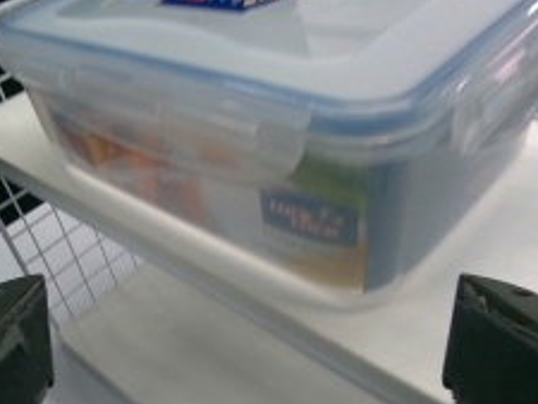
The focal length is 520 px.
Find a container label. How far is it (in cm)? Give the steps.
Location: (316, 221)
Edge pixels: (261, 203), (357, 232)
Size in the image = sqrt((357 - 261)**2 + (232 - 203)**2) = 100 px
Physical size ~ 2.9 cm
Distance from the camera = focal length * physical size / size in the image = 520 * 2.9 / 100 = 15.1 cm
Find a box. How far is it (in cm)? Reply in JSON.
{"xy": [304, 118], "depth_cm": 11.8}
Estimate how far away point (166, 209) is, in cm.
20.0
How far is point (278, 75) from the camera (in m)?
0.130
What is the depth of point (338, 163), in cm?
12.7
